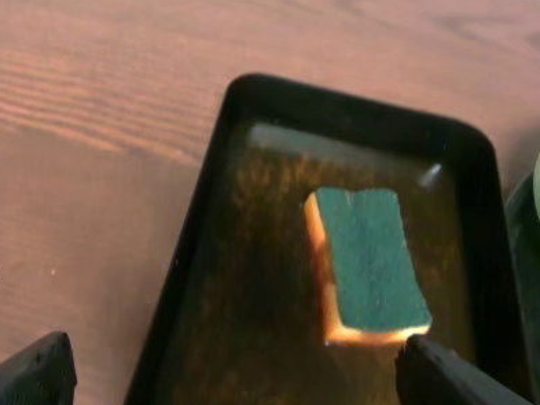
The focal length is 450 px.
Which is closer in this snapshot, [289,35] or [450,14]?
[289,35]

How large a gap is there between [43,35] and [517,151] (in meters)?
0.401

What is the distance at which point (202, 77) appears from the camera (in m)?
0.359

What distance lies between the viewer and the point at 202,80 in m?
0.358

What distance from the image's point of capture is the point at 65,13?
1.240 feet

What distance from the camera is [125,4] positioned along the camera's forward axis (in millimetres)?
398

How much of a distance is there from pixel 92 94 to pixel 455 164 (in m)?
0.275

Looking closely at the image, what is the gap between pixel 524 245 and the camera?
316 mm

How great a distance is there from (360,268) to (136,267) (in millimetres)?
129

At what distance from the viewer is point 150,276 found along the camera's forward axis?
0.258 metres

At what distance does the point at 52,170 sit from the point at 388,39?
324 millimetres

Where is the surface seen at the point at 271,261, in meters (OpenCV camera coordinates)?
(0.000, 0.036, 0.275)

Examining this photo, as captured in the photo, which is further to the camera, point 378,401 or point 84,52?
point 84,52

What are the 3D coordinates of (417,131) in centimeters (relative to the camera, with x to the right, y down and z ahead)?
(10.4, -5.1, 32.7)

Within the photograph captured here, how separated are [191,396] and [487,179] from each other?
23.1 cm

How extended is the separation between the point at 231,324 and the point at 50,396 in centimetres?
16.8

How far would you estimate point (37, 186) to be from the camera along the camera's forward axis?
0.911 ft

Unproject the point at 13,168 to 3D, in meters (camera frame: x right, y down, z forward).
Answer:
(-0.170, -0.023, 0.282)

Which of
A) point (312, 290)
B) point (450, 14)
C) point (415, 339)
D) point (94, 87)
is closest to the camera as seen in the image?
point (415, 339)

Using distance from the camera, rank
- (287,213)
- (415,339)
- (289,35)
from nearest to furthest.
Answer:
(415,339)
(287,213)
(289,35)

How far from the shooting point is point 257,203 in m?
0.297

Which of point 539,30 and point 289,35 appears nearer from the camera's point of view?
point 289,35

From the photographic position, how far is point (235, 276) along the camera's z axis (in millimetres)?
265
